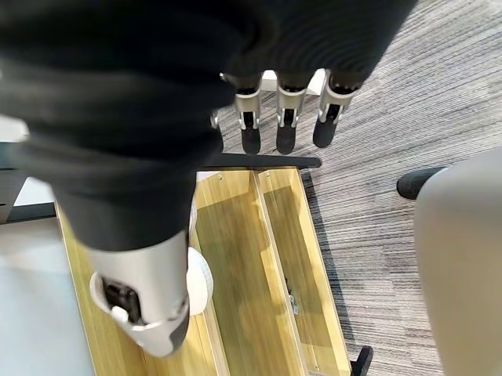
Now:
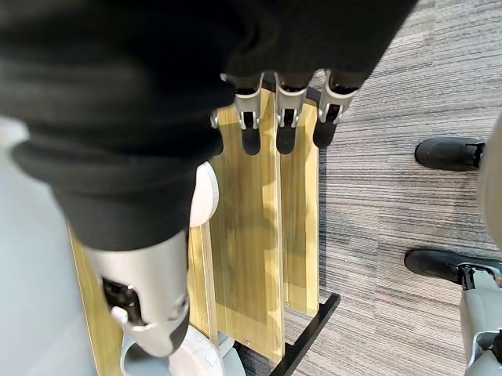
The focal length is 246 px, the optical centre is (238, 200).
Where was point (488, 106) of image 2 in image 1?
[449, 136]
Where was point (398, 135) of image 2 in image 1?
[376, 176]
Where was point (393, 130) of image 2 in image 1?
[371, 172]
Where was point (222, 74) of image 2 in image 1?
on the gripper
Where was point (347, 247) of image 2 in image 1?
[364, 292]
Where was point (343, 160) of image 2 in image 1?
[334, 207]
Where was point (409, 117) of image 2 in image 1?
[382, 158]
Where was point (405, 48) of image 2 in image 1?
[359, 104]
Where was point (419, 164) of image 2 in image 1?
[404, 198]
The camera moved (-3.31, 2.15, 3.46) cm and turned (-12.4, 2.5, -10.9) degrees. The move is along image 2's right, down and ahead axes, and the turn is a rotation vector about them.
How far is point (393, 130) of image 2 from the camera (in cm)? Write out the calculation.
Match in image 1: (371, 172)
Lens distortion: small
Without the rotation = (371, 172) rotated by (12.4, -2.5, 10.9) degrees = (370, 143)
Parallax in x = 370 - 393 = -23 px
Pixels from centre = 370 - 238 = 132 px
Depth = (focal length * move right - pixels from centre * move ahead) / parallax = (246 * (-3.31) - 132 * 3.46) / (-23) = (-814.26 - 456.72) / (-23) = -1270.98 / (-23) = 55.3 cm
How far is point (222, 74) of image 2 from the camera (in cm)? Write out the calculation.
Match in image 1: it moves with the camera, so can't triangulate
Estimated depth ≈ 5.0 cm
